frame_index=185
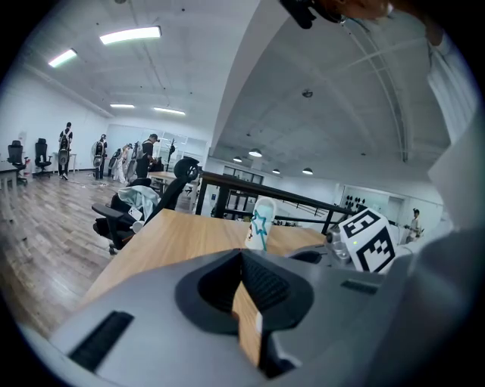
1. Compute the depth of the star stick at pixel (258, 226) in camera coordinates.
43cm
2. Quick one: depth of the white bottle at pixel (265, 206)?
44cm
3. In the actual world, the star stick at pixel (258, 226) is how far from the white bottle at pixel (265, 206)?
8cm
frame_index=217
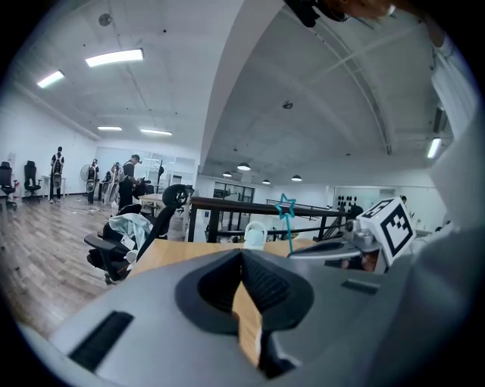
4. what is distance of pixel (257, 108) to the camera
280cm
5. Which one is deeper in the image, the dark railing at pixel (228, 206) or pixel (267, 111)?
pixel (267, 111)
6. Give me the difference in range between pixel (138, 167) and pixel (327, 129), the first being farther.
81cm
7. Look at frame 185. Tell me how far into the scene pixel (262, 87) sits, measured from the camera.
234cm
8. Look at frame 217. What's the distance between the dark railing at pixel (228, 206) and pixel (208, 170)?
572cm
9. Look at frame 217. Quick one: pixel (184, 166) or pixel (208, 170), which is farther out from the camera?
pixel (208, 170)
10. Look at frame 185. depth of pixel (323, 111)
247cm
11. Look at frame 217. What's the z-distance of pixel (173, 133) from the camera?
424cm
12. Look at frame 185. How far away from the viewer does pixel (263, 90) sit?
242cm
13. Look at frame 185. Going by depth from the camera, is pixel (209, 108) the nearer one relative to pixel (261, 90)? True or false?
false
